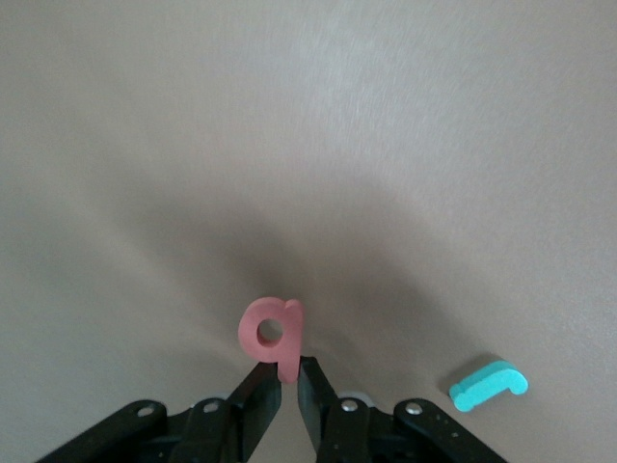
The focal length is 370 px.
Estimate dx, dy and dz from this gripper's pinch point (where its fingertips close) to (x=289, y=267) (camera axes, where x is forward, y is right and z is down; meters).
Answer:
(0.007, 0.000, -0.048)

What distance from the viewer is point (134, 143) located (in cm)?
16.7

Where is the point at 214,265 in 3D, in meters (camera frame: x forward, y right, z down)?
(0.174, -0.045, 0.014)

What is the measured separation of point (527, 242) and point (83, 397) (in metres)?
0.230

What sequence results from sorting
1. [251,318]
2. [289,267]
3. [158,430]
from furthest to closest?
[289,267]
[251,318]
[158,430]

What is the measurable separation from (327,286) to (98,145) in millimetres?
122

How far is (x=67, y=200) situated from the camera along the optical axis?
0.573 feet

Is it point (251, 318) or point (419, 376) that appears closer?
point (251, 318)

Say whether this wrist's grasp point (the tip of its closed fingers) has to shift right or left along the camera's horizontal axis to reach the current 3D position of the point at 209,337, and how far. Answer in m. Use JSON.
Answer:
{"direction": "left", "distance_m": 0.039}

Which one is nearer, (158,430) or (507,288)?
(158,430)

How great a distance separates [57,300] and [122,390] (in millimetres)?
56

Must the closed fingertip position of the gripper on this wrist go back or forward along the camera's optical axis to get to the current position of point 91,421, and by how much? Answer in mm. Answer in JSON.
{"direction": "forward", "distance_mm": 30}

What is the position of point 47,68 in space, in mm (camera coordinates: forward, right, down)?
(165, -117, -74)

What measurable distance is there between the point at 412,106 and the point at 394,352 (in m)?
0.110

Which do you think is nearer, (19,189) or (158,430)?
(158,430)

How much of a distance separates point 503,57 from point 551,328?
0.118 meters

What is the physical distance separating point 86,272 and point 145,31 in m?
0.114

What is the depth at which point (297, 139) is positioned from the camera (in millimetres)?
161

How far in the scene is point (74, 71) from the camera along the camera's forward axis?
0.164 metres

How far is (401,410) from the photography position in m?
0.103

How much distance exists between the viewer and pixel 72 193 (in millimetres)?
174

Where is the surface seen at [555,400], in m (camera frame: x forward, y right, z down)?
(0.171, 0.113, 0.076)

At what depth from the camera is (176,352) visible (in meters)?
0.183

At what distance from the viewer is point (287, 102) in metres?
0.158

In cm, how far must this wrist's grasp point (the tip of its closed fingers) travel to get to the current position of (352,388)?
3.5

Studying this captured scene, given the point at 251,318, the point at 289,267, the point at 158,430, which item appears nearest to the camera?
the point at 158,430

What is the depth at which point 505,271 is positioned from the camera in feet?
0.534
